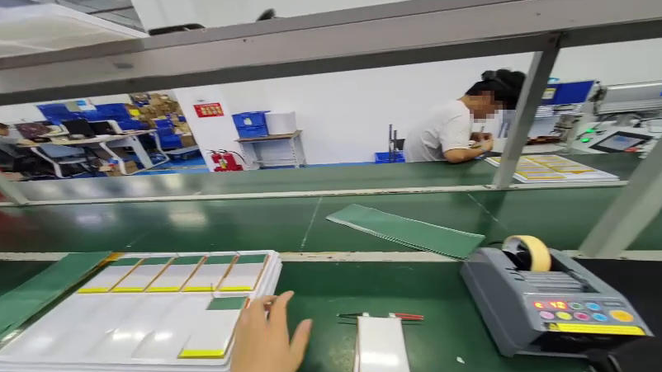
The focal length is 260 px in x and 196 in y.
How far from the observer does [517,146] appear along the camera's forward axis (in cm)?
87.0

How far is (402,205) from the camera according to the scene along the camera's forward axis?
1010 millimetres

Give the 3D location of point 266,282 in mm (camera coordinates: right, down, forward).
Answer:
(-125, 250, 468)

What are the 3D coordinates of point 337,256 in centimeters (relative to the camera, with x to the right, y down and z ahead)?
(1.5, 22.4, 58.8)

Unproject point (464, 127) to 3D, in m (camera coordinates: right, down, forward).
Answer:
(0.650, -0.362, 1.343)

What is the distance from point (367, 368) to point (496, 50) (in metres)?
0.854

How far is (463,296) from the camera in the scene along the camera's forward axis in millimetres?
437

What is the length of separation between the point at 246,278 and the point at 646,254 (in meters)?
0.822

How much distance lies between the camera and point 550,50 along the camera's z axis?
0.705m

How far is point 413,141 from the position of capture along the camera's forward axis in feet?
5.163

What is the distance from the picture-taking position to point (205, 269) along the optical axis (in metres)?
0.500

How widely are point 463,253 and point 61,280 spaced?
946 mm

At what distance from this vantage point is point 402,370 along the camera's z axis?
28.7cm

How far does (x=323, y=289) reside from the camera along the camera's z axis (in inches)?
18.96

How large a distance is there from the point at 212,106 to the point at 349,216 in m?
3.255

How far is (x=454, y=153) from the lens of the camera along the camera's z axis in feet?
4.220
